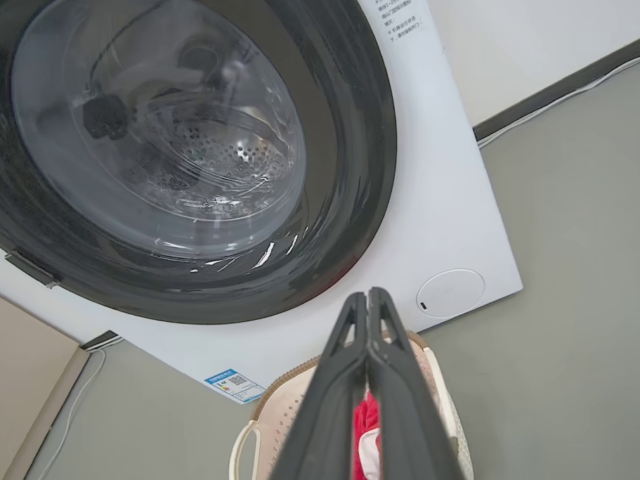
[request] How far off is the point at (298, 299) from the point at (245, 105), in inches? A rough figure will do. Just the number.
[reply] 10
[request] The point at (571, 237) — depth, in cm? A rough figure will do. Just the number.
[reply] 54
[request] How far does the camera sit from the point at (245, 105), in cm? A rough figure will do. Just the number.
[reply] 40
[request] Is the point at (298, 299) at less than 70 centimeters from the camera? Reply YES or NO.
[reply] YES.
